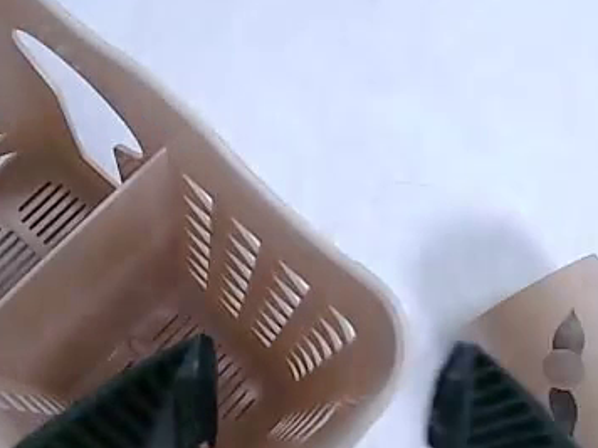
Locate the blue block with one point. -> I'd need a view that shows the blue block, and this one doesn't.
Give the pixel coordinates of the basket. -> (32, 202)
